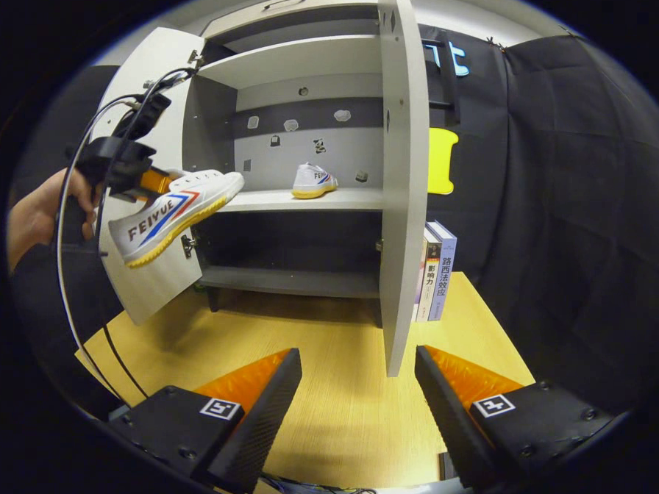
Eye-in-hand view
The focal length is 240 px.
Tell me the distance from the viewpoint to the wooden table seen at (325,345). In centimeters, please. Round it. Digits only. 48
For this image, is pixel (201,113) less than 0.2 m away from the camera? No.
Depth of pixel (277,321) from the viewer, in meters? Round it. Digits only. 0.57
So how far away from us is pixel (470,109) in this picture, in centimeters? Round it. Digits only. 68
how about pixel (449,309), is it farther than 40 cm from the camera Yes.
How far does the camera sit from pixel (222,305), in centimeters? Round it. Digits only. 63
